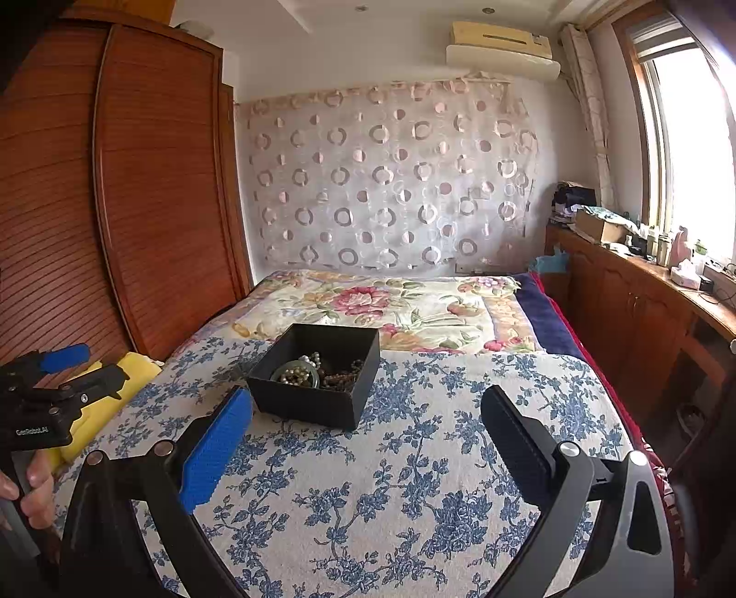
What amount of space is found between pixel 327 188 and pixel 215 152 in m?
1.04

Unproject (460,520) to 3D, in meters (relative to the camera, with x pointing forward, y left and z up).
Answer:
(0.179, -0.078, -0.175)

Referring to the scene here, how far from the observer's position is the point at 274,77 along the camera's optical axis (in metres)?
1.64

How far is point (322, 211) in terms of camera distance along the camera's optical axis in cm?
211.0

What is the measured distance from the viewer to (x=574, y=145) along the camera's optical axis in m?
1.49

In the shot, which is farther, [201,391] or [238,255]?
[238,255]

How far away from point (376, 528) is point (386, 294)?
117.8 centimetres

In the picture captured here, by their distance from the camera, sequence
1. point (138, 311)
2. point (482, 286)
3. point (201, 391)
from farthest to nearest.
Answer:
point (482, 286)
point (138, 311)
point (201, 391)

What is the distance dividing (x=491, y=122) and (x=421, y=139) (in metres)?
0.56

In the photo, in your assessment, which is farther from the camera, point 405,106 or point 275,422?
point 405,106

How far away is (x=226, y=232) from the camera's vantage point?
1279mm

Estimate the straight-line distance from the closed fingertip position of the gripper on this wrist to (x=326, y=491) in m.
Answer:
0.16

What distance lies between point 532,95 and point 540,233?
112.9 cm

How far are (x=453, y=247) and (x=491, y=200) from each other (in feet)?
1.56

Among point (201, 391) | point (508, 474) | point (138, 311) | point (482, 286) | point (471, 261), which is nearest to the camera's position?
point (508, 474)

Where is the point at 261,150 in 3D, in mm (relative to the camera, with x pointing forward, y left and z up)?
(1936, 860, 1305)

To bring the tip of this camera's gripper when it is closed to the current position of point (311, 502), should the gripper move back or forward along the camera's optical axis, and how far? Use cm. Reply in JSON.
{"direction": "forward", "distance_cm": 7.9}

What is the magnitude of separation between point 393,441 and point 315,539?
0.426 feet

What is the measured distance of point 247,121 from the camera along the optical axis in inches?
71.89

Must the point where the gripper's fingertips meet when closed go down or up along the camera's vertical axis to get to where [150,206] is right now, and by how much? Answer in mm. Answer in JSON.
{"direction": "up", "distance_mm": 427}

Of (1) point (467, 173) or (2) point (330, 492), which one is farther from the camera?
(1) point (467, 173)

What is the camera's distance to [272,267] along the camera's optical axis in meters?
2.37

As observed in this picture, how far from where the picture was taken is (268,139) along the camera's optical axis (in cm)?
189.0

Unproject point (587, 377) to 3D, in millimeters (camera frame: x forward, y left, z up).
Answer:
(302, -310, -95)

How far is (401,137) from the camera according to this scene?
1.77 metres

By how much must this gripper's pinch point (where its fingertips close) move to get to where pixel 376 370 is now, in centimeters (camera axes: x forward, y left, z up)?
(24.0, -1.2, -4.3)

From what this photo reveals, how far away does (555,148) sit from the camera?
1.55 m
